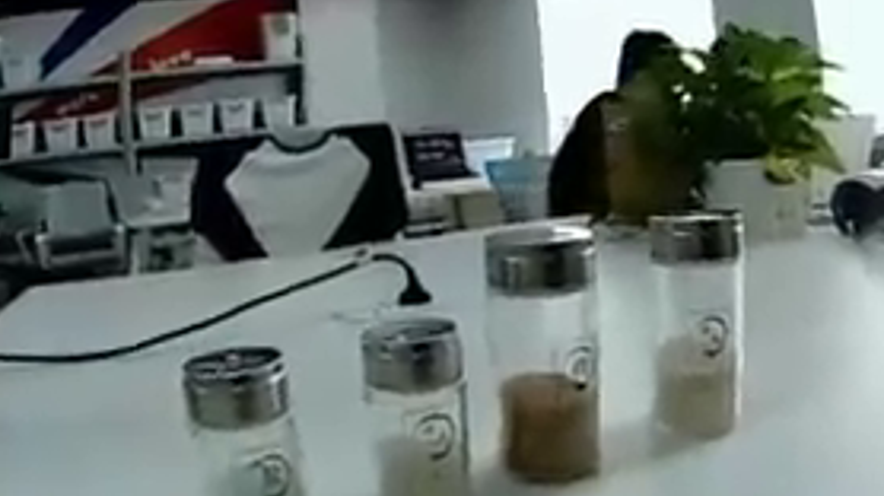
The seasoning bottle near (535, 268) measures 49 millimeters across.
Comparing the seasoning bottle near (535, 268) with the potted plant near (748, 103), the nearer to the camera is the seasoning bottle.
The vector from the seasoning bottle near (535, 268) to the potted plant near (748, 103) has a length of 872 millimeters.
